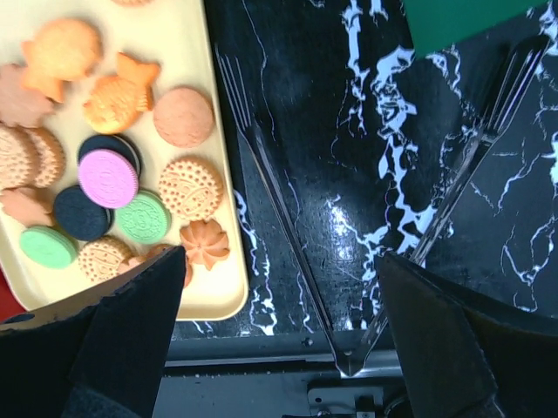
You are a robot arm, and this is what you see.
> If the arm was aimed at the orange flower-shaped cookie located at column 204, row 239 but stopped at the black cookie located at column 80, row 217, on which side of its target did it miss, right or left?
Left
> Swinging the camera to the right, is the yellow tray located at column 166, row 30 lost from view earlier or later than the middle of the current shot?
Earlier
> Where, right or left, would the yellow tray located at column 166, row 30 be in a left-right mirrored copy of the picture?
Right
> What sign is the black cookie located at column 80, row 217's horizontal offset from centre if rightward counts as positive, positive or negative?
Negative
